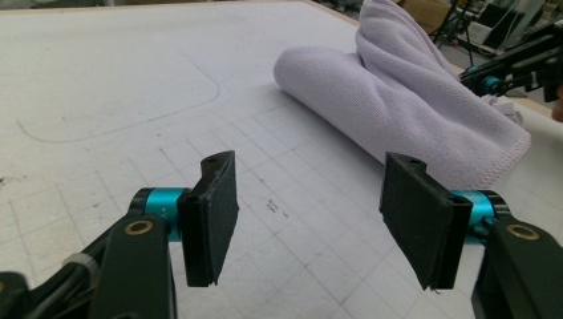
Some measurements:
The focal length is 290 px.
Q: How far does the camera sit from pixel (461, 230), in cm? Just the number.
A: 6.9
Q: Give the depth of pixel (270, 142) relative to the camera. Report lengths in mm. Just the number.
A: 219
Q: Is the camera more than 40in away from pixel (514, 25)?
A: yes
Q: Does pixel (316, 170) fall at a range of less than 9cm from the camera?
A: no
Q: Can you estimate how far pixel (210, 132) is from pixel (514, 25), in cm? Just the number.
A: 345.9
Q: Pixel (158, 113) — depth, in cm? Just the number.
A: 22.0
